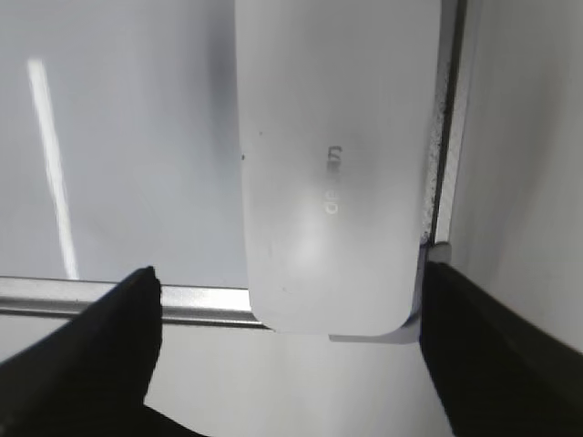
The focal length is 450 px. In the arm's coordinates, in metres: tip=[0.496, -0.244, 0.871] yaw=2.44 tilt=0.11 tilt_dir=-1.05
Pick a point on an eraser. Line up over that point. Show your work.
Eraser: at (332, 163)
Going straight down, the gripper lands at: (300, 214)
Offset right in the image ≈ 0.011 m
Offset up in the image ≈ 0.020 m
Image right, in the arm's axes = (cos(yaw), sin(yaw)) = (cos(2.44), sin(2.44)) = (-0.764, 0.645)
Image up, in the arm's axes = (-sin(yaw), cos(yaw)) = (-0.645, -0.764)
Move = offset right × image right + offset up × image up = 0.011 × (-0.764, 0.645) + 0.020 × (-0.645, -0.764) = (-0.021, -0.008) m
New position = tip + move = (0.496, -0.244) + (-0.021, -0.008) = (0.475, -0.252) m
Distance to move = √((-0.021)² + (-0.008)²) = 0.022 m
Lined up before the move (within 0.02 m)? 0.022 ≥ 0.02, so no
